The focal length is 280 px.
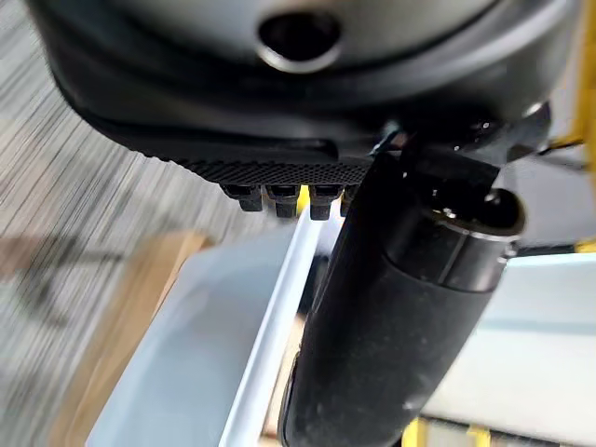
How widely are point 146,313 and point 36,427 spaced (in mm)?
277

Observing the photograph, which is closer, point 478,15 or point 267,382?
point 478,15

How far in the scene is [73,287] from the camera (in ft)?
1.96

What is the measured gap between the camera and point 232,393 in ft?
0.85

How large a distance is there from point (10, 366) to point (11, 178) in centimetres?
35.0

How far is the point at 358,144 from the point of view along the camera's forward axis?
6.1 cm

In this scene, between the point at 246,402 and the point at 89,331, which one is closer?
the point at 246,402

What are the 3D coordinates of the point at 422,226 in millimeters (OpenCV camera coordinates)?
(21, -1, 53)

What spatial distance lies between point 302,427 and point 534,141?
0.09 m

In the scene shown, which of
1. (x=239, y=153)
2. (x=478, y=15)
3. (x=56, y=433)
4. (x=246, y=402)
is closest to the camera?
(x=478, y=15)

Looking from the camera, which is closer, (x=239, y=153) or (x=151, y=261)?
(x=239, y=153)

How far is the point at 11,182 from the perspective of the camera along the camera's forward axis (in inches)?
20.89

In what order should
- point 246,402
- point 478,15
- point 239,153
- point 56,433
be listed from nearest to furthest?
point 478,15
point 239,153
point 246,402
point 56,433

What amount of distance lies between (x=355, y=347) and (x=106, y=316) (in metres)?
0.76

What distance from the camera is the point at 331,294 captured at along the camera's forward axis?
0.229ft

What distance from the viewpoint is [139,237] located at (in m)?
0.70

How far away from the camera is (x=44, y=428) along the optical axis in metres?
0.53

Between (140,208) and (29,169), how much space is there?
8.37 inches

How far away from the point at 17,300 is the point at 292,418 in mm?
705

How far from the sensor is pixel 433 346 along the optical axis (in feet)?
0.21

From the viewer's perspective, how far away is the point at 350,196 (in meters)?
0.12

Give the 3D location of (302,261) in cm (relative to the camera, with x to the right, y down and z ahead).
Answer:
(-1.0, 2.9, 30.6)

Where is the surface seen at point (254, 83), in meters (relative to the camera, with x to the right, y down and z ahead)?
(-0.010, -0.026, 0.048)
